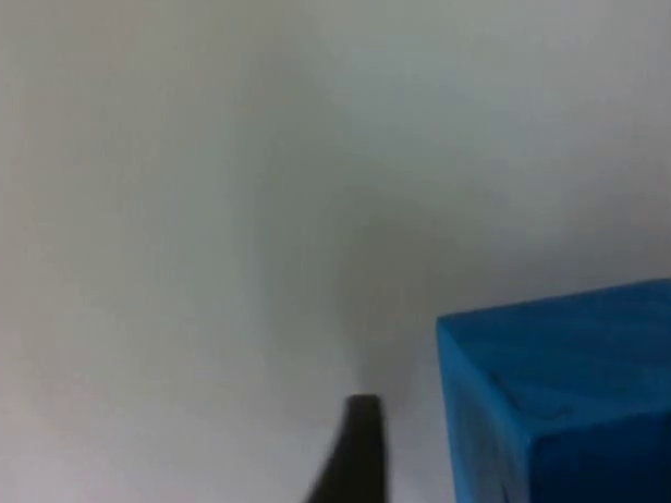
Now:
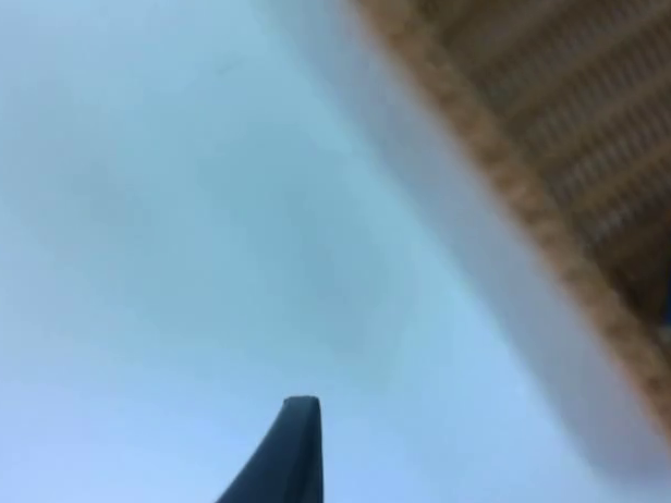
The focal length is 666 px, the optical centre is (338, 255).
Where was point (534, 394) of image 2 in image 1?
out of view
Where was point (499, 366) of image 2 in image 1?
out of view
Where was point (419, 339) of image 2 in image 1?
out of view
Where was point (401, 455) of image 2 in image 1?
out of view
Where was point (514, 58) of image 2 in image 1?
out of view
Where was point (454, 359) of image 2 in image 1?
out of view
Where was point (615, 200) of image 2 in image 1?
out of view
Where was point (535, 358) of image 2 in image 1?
out of view
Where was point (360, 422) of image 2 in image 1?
out of view
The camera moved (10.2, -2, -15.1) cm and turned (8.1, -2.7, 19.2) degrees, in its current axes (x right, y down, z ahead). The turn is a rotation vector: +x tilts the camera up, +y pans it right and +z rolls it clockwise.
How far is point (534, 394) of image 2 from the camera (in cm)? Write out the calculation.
Same point in image 1: out of view, so can't triangulate
Depth by eye ≈ 29.5 cm
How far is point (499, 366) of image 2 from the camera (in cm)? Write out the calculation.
Same point in image 1: out of view, so can't triangulate
Depth by eye ≈ 29.3 cm
